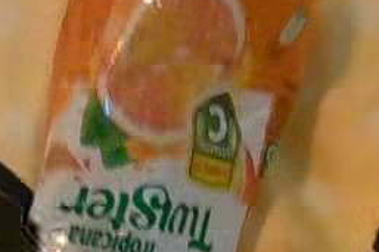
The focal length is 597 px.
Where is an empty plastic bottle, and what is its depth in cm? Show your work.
Location: (162, 155)
Endpoints: (37, 188), (237, 239)
Apparent size = sqrt((237 - 37)^2 + (239 - 188)^2) = 206 px
Real size ≈ 4.9 cm
Distance from the camera = focal length * real size / apparent size = 597 * 4.9 / 206 = 14.2 cm
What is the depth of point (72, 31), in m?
0.139
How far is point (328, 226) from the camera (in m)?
0.154
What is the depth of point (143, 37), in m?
0.131
